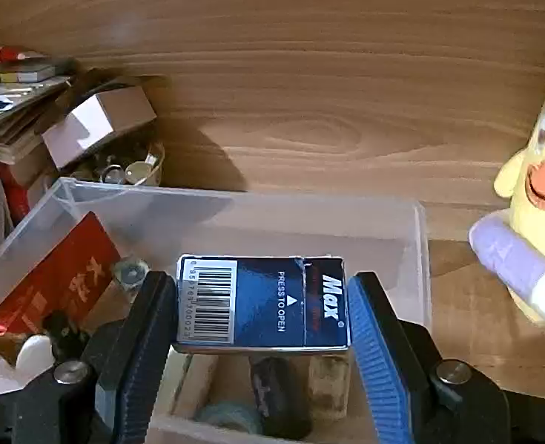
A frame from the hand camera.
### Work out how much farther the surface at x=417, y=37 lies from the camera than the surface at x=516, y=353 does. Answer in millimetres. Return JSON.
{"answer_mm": 39}

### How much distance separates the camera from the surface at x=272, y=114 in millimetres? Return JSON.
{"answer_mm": 369}

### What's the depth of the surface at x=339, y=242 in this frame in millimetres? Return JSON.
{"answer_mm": 298}

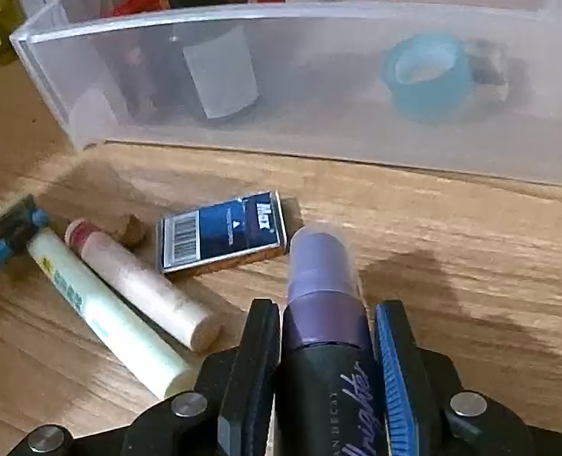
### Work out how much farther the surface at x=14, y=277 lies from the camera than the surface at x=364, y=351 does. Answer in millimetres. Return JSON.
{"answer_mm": 96}

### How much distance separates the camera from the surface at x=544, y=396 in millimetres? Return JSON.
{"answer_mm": 121}

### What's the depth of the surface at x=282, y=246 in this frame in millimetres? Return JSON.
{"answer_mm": 172}

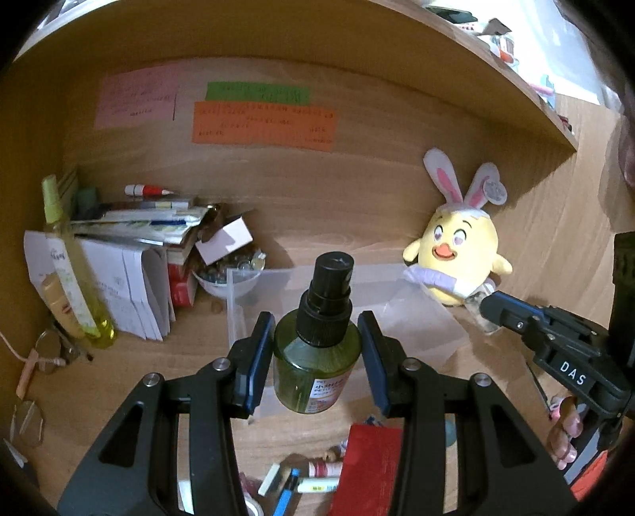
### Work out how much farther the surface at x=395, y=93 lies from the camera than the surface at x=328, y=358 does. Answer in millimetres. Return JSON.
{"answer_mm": 220}

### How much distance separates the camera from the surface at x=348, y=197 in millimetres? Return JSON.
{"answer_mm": 394}

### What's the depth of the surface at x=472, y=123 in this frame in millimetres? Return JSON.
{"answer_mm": 357}

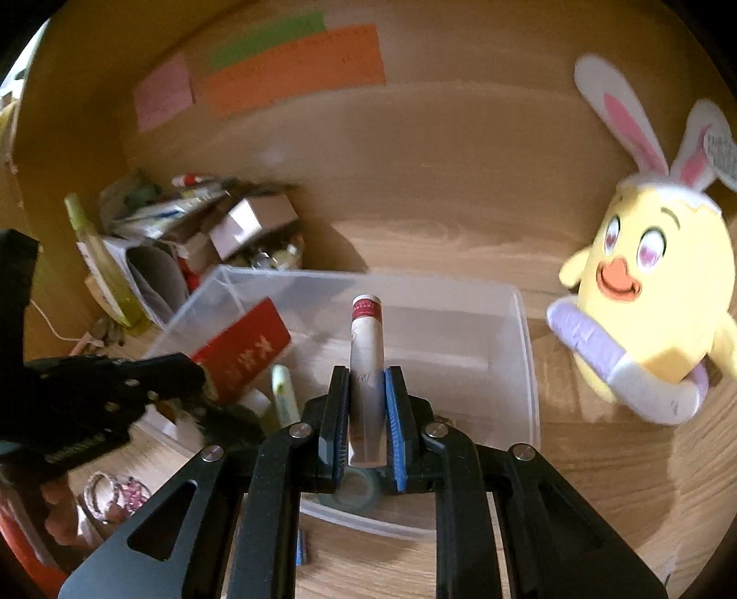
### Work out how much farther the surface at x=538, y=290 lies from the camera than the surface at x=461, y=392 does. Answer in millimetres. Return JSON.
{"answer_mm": 68}

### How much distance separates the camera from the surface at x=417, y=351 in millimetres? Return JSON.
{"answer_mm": 244}

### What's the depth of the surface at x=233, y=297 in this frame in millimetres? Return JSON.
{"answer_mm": 261}

